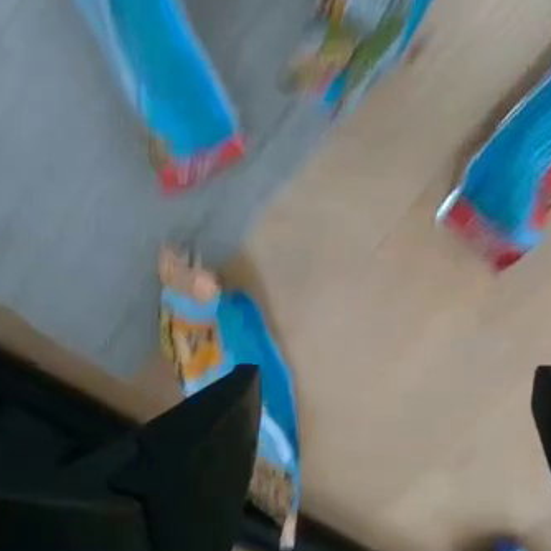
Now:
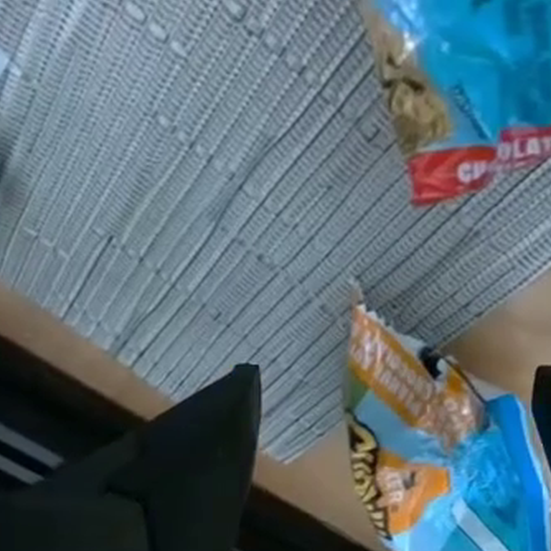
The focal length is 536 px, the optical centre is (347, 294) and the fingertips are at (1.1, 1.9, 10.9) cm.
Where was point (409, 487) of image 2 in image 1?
[193, 346]
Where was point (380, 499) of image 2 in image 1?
[177, 358]
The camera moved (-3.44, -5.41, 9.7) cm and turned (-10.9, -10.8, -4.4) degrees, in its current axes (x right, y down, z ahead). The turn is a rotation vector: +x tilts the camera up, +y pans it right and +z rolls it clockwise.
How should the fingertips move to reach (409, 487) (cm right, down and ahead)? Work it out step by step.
Same point in image 1: (193, 346)
Lens distortion: small
With the camera's turn undone = (193, 346) rotated by (10.9, 10.8, 4.4) degrees = (298, 236)
Shift in y = 236 − 487 = -251 px
Pixels from centre = 236 − 294 = -58 px
Depth = (focal length × move down − pixels from centre × move ahead) / shift = (536 × (-5.41) − (-58) × 9.7) / (-251) = (-2899.76 − (-562.6)) / (-251) = -2337.16 / (-251) = 9.3 cm
Right of the camera = (x − centre x) × depth / focal length = (409 − 347) × 9.3 / 536 = 1.1 cm
Down from the camera = (y − centre y) × depth / focal length = (487 − 294) × 9.3 / 536 = 3.3 cm
From the fingertips = (right, down, depth) − fingertips = (1.1, 3.3, 9.3) − (1.1, 1.9, 10.9) = (0.0, 1.4, -1.6) cm
Is that point where the fingertips would close? yes
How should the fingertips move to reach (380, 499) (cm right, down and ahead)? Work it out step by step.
Same point in image 1: (177, 358)
Lens distortion: small
With the camera's turn undone = (177, 358) rotated by (10.9, 10.8, 4.4) degrees = (283, 246)
Shift in y = 246 − 499 = -253 px
Pixels from centre = 246 − 294 = -48 px
Depth = (focal length × move down − pixels from centre × move ahead) / shift = (536 × (-5.41) − (-48) × 9.7) / (-253) = (-2899.76 − (-465.6)) / (-253) = -2434.16 / (-253) = 9.6 cm
Right of the camera = (x − centre x) × depth / focal length = (380 − 347) × 9.6 / 536 = 0.6 cm
Down from the camera = (y − centre y) × depth / focal length = (499 − 294) × 9.6 / 536 = 3.7 cm
From the fingertips = (right, down, depth) − fingertips = (0.6, 3.7, 9.6) − (1.1, 1.9, 10.9) = (-0.5, 1.8, -1.3) cm
Is that point where the fingertips would close? maybe
